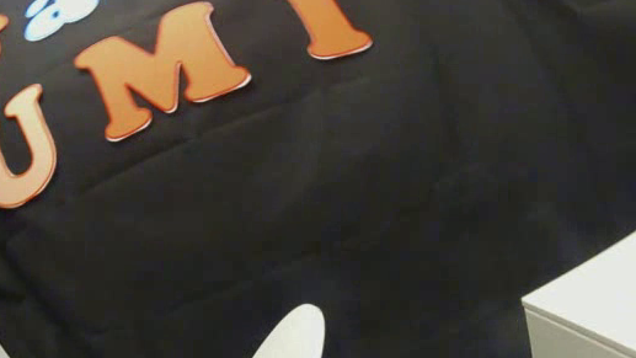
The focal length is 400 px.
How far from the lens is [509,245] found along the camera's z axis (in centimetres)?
100.1

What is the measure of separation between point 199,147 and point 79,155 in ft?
1.086

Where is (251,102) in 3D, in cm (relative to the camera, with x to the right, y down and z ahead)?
(-15.3, -21.8, 96.0)

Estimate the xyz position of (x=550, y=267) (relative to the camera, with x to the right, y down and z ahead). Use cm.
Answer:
(68.2, 24.0, 101.1)

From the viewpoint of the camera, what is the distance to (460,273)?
3.258 ft

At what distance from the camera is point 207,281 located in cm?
94.8

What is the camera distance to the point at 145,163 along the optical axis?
941 millimetres

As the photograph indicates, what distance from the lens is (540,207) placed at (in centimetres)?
100.8

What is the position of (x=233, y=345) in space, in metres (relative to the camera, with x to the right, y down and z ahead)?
(-0.221, 0.492, 0.950)

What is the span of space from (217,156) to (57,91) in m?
0.519

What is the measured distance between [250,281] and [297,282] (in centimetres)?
11.7

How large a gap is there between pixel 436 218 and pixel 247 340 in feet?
1.992

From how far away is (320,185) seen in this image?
96.8 centimetres

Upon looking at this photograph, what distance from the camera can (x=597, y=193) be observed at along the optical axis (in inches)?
40.10

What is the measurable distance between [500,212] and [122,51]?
3.584 feet

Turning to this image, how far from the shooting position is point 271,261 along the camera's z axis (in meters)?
0.958

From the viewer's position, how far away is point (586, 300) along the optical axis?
36.1 centimetres

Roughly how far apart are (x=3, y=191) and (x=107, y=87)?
46.4 cm
